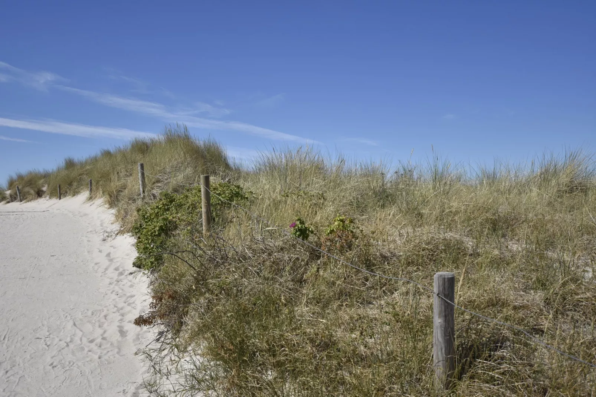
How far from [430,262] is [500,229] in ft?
6.52

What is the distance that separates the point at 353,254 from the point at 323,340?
1475 millimetres

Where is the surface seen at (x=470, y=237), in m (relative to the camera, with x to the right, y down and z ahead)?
(2.56, 0.58, 5.64)

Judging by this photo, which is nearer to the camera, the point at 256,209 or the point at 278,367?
the point at 278,367

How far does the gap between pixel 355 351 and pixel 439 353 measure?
2.59 feet

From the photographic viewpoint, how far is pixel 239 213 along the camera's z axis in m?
7.08

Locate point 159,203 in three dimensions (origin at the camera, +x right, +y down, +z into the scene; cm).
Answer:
(-300, 12, 823)

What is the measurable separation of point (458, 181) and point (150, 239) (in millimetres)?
7196

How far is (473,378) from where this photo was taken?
293 centimetres

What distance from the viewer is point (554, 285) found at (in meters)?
3.83

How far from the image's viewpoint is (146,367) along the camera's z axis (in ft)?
14.2

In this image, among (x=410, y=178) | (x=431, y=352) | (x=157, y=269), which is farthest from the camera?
(x=410, y=178)

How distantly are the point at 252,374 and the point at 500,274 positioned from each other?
2.85m

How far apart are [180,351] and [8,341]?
2.72 m

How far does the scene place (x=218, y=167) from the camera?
516 inches

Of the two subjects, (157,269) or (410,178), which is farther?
(410,178)

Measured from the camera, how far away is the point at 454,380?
276 centimetres

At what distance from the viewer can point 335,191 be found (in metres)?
8.27

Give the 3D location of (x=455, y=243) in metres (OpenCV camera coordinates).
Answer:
(2.10, 0.60, 5.06)

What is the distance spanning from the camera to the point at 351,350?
10.7 ft

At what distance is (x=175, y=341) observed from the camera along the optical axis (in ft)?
14.6

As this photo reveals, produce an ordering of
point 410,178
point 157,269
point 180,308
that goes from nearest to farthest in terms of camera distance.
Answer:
point 180,308
point 157,269
point 410,178

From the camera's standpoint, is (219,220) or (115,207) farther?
(115,207)
